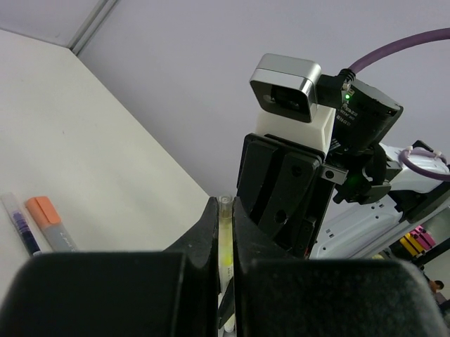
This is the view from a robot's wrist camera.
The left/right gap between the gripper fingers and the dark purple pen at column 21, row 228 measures 23.2 centimeters to the left.
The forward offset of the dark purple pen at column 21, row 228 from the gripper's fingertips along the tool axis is 6.5 centimeters.
